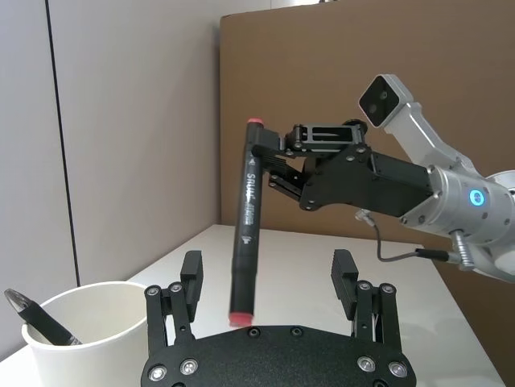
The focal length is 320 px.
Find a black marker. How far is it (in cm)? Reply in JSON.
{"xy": [249, 211], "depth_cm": 19.9}
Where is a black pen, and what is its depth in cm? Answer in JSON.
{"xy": [29, 310], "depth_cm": 21.4}
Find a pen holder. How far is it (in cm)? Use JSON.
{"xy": [105, 314], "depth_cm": 27.2}
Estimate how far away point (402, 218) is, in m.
0.280
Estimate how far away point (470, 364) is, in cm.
35.9
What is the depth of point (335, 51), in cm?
69.1
